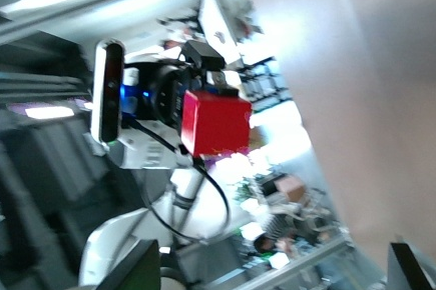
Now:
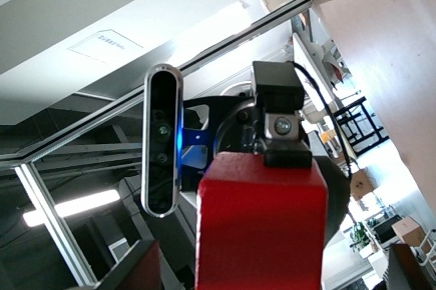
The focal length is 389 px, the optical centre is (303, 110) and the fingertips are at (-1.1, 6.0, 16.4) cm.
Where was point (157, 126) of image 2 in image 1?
[108, 82]
